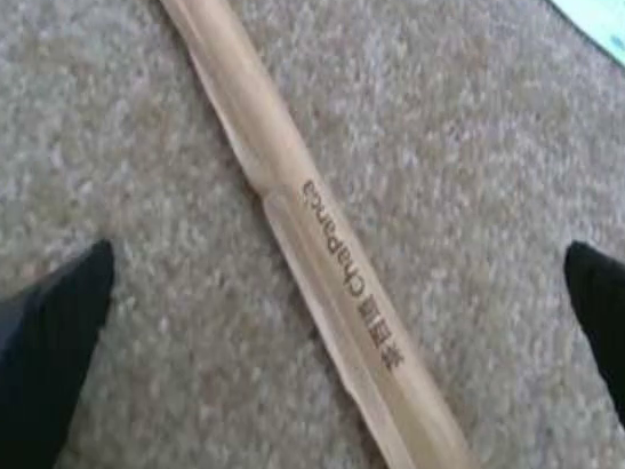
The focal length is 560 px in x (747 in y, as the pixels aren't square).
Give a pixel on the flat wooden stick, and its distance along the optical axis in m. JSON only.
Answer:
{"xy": [320, 278], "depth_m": 0.165}

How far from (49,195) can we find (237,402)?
0.07m

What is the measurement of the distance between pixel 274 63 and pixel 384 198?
5.6 centimetres

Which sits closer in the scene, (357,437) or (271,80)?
(357,437)

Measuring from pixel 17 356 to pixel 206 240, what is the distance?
3.38 inches

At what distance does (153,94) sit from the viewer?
0.610ft

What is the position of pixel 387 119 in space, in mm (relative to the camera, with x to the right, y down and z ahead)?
(29, -34, 221)

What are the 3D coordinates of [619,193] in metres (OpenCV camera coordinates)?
(0.140, -0.014, 0.256)

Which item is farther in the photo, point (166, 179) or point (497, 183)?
point (497, 183)

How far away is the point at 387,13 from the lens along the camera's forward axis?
0.817 feet

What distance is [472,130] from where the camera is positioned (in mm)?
237

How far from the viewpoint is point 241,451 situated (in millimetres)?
148

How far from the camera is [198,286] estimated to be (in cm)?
16.3

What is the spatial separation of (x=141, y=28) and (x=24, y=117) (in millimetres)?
49

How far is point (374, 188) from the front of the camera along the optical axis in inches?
8.01

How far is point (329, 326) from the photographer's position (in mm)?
163

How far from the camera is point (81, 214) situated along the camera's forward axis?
15.9cm
